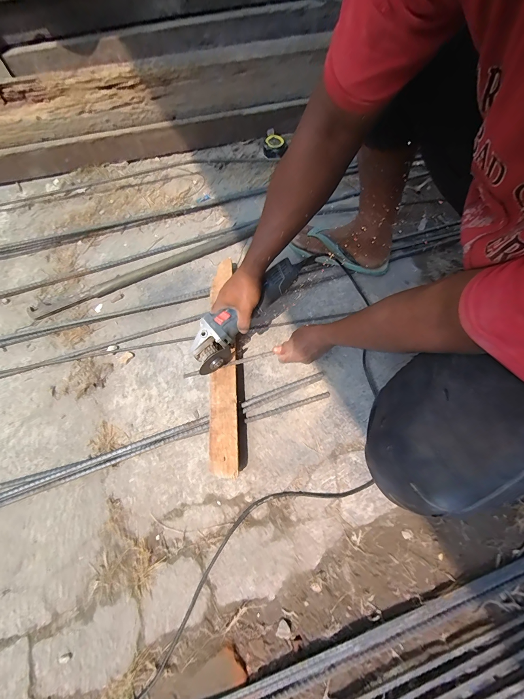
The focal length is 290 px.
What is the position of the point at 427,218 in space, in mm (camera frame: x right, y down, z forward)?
(487, -384, 861)

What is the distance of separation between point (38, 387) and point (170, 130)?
0.808m

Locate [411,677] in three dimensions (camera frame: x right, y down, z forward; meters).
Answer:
(0.244, 0.536, 0.478)

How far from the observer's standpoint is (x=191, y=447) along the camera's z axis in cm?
61.8

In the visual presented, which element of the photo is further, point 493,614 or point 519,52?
point 493,614

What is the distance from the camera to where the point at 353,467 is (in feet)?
1.966

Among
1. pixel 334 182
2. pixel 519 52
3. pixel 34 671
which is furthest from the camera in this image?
pixel 34 671

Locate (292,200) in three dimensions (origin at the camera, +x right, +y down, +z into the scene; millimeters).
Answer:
(47, -228, 448)

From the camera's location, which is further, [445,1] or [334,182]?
[334,182]

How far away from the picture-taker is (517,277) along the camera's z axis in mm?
239

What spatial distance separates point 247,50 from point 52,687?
1449 millimetres

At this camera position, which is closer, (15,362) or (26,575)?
(26,575)

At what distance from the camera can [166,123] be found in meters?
0.858

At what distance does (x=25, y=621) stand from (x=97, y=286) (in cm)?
68.4

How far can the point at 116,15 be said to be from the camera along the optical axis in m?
0.794

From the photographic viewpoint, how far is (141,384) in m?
0.672

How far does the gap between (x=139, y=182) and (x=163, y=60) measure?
30.1cm

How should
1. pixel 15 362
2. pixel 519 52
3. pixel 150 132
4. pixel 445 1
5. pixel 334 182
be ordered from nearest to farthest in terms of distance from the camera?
pixel 519 52 < pixel 445 1 < pixel 334 182 < pixel 15 362 < pixel 150 132

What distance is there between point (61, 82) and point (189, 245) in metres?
0.519

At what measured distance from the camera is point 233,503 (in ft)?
1.890

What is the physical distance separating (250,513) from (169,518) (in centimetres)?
16.0

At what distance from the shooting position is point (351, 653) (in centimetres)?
48.1

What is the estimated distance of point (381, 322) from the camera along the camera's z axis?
398 mm
